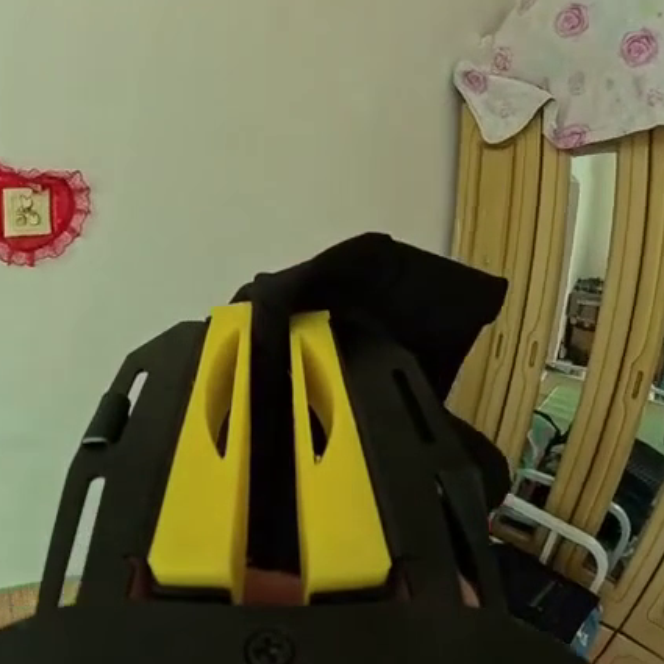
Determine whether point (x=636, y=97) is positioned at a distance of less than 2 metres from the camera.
yes
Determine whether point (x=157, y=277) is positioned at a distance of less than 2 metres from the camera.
yes
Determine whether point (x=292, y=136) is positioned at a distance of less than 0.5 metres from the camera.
no
